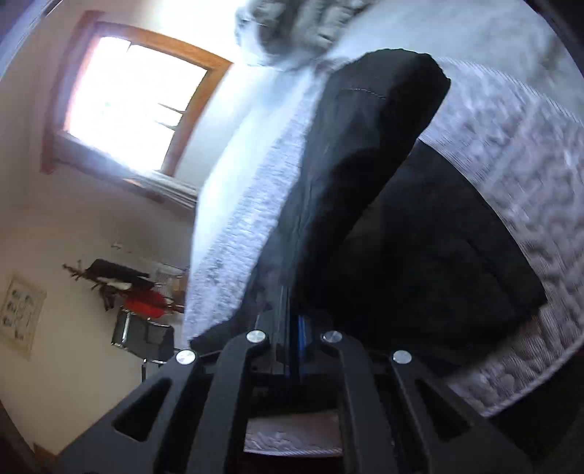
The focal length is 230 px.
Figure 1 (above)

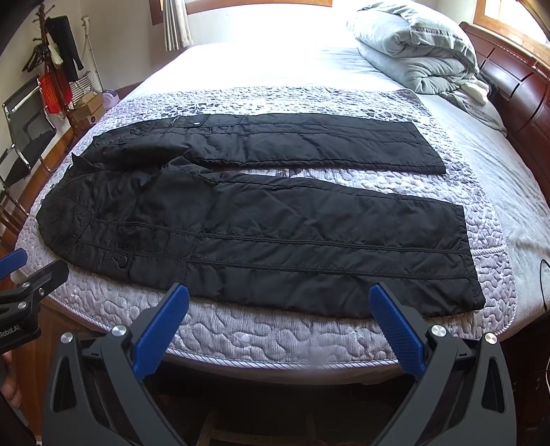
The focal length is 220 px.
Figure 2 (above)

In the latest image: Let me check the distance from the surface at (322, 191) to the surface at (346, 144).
I'd say 0.5 ft.
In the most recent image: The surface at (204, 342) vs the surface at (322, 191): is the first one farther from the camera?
no
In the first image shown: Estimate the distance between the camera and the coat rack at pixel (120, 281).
6.1 ft.
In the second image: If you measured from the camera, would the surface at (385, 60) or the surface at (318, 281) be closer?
The surface at (318, 281), I think.
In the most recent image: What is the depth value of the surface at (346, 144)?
Estimated at 1.3 ft.
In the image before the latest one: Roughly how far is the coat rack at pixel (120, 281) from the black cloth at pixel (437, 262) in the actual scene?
I'd say 8.7 ft.
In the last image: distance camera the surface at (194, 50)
Somewhere near 3.6 ft.
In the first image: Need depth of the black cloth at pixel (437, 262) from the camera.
That's 0.5 ft.
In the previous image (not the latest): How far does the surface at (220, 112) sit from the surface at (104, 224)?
6.8 ft or so.
